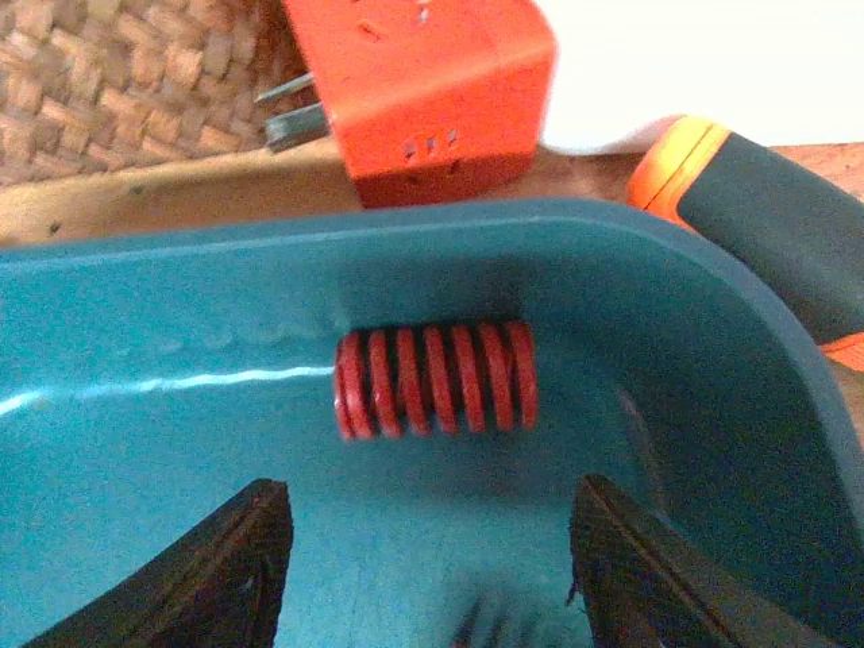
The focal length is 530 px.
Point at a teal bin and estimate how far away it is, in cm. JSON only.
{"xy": [166, 361], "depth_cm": 16.0}
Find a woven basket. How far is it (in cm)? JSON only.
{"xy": [115, 84], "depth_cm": 14.5}
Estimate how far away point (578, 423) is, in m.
0.15
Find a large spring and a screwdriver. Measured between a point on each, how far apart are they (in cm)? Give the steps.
Large spring: pixel (400, 377), depth ≈ 13.8 cm
Screwdriver: pixel (709, 181), depth ≈ 13.9 cm
Offset across the image ≈ 9.7 cm
Depth offset = 13.9 − 13.8 = 0.1 cm
Total distance = √(offset across the image² + depth offset²) = √(9.7² + 0.1²) = 9.7 cm
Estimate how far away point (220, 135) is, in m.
0.16
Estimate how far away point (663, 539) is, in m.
0.07
